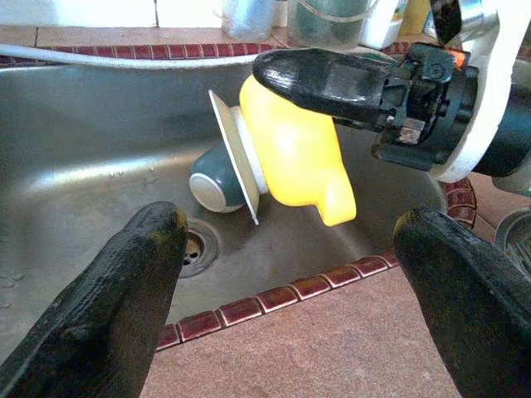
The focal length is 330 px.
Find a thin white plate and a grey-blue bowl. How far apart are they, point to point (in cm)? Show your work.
Thin white plate: pixel (233, 157), depth ≈ 21.2 cm
Grey-blue bowl: pixel (214, 178), depth ≈ 38.1 cm
Difference in the image plane ≈ 3.9 cm
Depth difference = 38.1 - 21.2 = 16.9 cm
Straight-line distance = sqrt(difference in the image plane^2 + depth difference^2) = sqrt(3.9^2 + 16.9^2) = 17.3 cm
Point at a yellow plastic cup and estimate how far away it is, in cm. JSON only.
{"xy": [290, 149], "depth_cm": 20.7}
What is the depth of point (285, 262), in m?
0.389
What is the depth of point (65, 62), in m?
0.334
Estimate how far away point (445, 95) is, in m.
0.145
